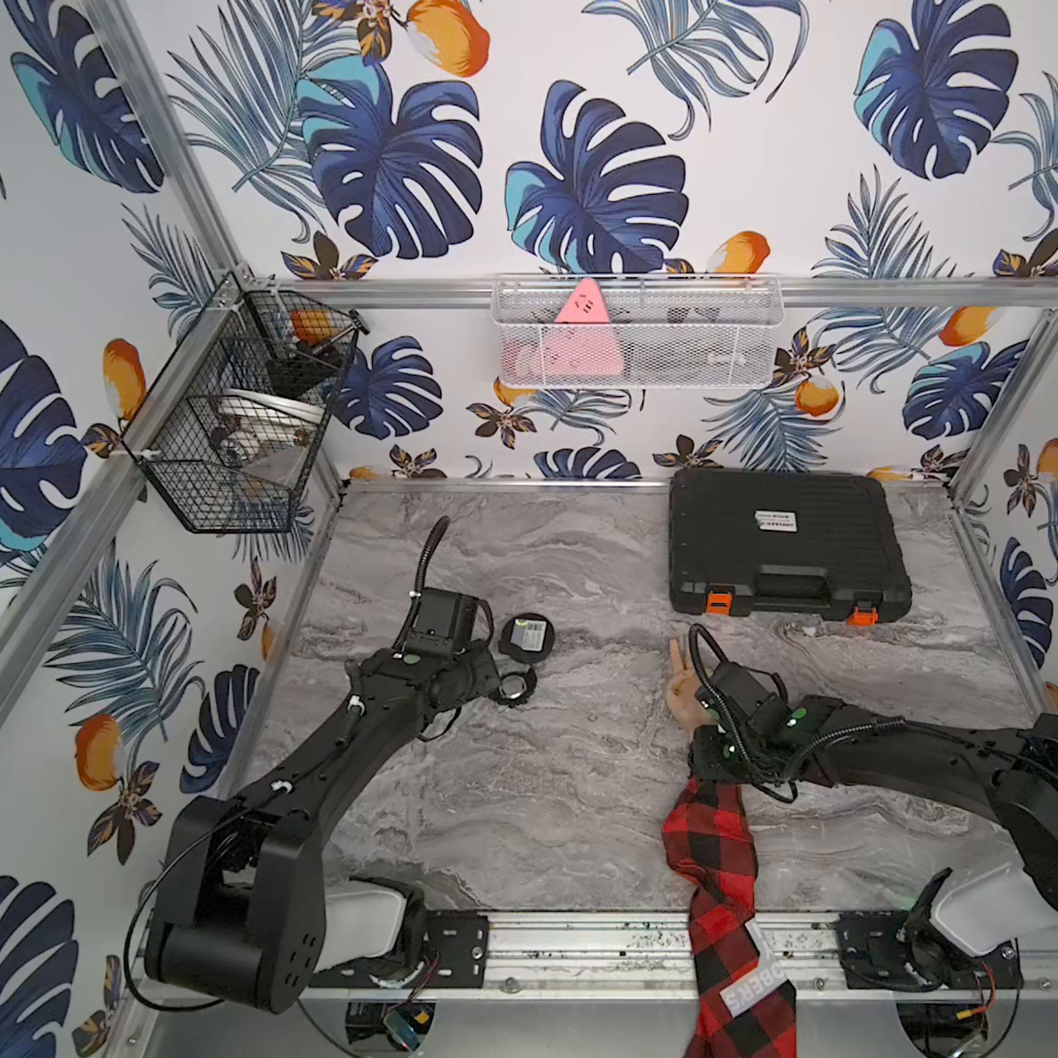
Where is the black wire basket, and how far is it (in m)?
(226, 439), 0.853 m
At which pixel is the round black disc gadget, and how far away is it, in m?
(528, 637), 1.013 m
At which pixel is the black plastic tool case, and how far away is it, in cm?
(808, 544), 106.5 cm
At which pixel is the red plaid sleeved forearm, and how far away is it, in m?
(707, 833), 0.806 m
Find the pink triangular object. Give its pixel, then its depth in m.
(584, 331), 0.941 m
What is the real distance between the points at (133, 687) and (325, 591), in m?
0.359
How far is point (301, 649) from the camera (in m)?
1.022
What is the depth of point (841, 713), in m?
0.640
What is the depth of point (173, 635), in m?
0.831
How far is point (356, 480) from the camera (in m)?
1.283
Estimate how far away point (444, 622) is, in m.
0.690
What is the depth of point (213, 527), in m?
0.808
